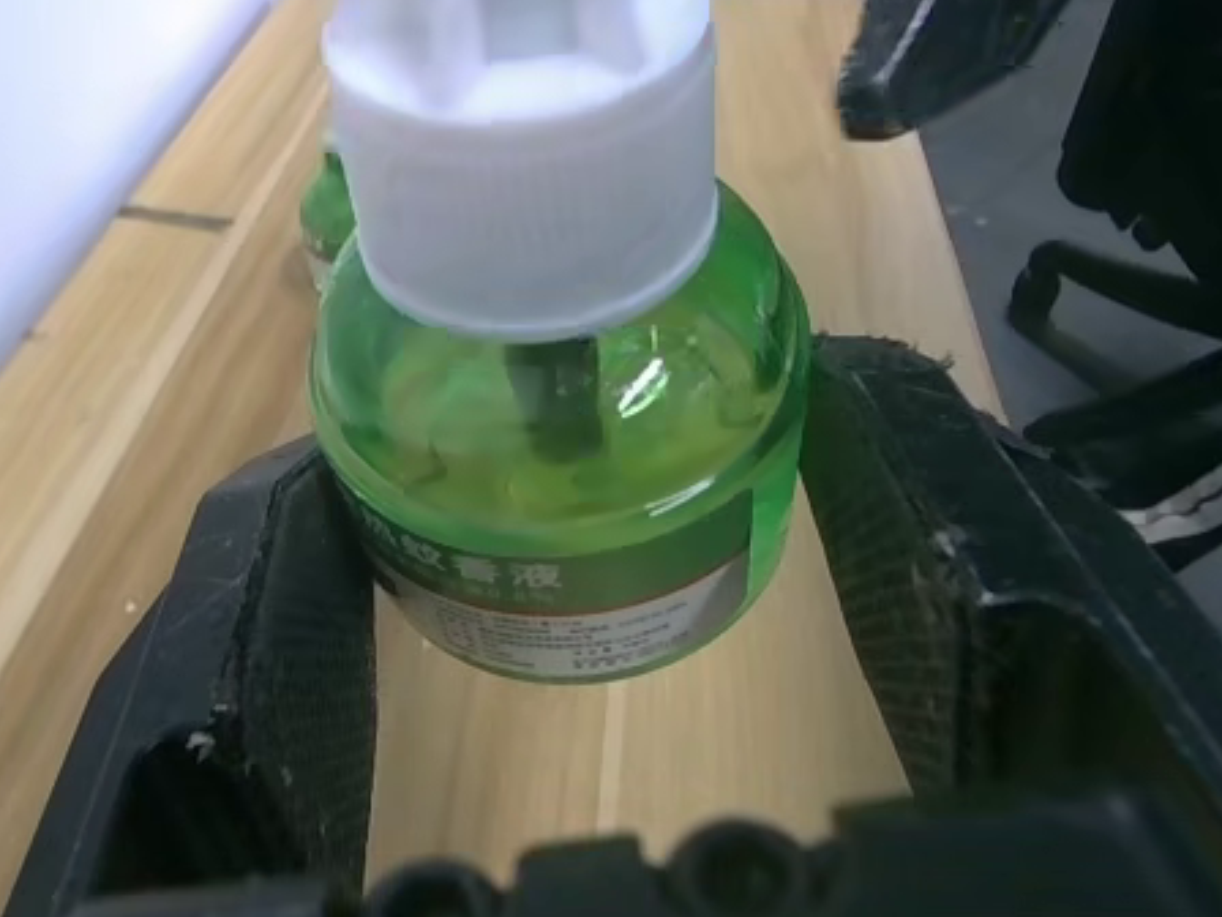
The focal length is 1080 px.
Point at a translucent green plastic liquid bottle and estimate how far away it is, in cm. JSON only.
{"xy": [664, 473], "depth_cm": 7.8}
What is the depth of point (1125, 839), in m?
0.055
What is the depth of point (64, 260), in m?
0.352
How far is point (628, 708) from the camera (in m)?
0.220
